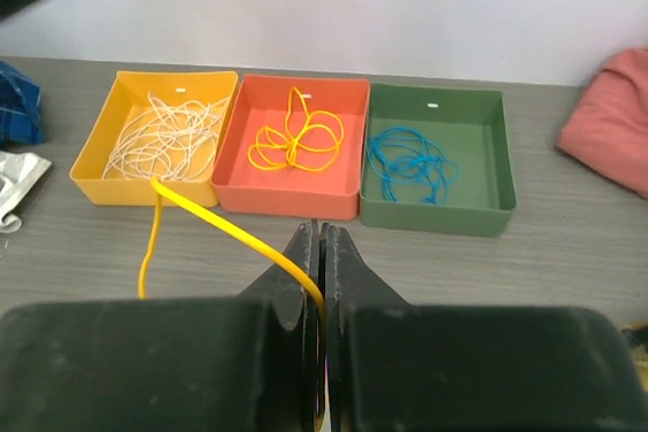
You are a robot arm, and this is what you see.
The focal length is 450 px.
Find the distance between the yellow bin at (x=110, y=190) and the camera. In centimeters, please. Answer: 56.4 cm
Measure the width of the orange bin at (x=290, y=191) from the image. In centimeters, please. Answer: 19.2 cm
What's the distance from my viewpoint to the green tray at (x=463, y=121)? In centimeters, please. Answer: 66.0 cm
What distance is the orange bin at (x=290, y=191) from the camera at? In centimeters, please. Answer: 52.9 cm
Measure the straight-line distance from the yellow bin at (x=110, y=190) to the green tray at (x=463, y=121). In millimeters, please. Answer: 492 mm
